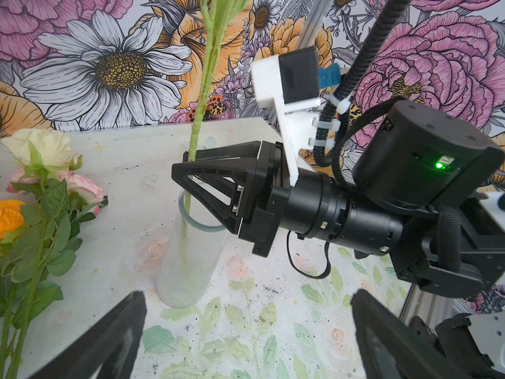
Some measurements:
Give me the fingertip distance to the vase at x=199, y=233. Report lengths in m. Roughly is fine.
About 0.13 m
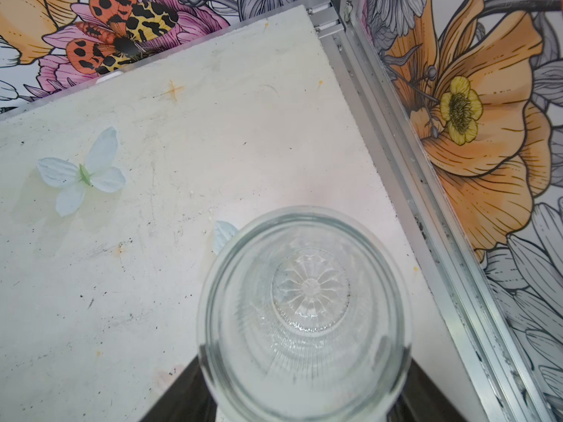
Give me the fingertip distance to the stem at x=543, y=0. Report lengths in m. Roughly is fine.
About 0.25 m
